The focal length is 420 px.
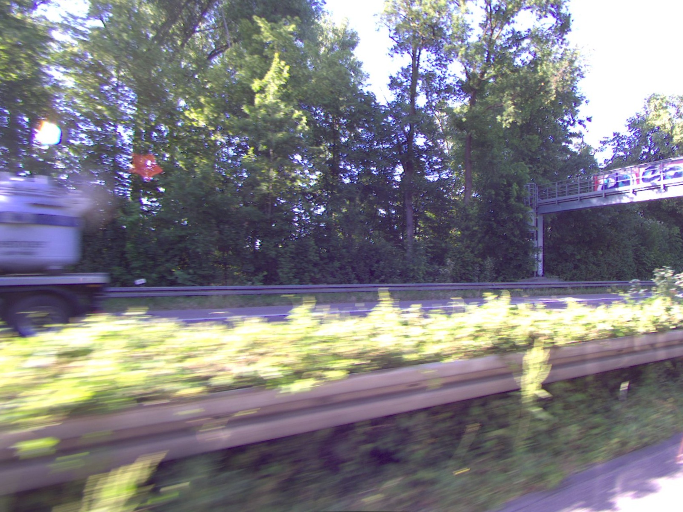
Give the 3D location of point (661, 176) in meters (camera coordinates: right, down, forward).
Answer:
(17.10, -4.05, 21.55)

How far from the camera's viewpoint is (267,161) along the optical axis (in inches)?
765

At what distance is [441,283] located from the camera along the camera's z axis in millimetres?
21035

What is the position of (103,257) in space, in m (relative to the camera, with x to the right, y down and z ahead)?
(-5.12, 0.04, 9.35)

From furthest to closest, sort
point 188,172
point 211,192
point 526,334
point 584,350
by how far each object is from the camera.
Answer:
1. point 211,192
2. point 188,172
3. point 584,350
4. point 526,334

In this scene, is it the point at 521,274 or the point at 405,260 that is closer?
the point at 405,260

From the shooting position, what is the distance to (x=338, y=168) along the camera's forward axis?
993 inches

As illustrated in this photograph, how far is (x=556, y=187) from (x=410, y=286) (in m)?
18.6

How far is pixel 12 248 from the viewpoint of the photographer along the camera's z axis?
899 cm

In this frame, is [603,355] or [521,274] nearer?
[603,355]

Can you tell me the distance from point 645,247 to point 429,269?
22.9 metres

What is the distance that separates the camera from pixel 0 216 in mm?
8628

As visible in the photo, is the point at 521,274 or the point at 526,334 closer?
the point at 526,334

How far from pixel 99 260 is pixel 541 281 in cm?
2305

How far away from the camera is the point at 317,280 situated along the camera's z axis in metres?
20.9

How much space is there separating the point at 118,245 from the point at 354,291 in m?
10.8

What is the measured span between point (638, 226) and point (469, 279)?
21.3 m

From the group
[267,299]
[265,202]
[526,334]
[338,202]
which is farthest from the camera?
[338,202]

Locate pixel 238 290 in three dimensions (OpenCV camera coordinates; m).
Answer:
(-3.91, 1.28, 16.28)

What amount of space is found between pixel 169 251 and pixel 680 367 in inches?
661

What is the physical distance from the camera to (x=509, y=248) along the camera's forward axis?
2719 centimetres

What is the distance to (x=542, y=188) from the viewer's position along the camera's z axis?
29700 millimetres

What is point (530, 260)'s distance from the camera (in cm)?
2714
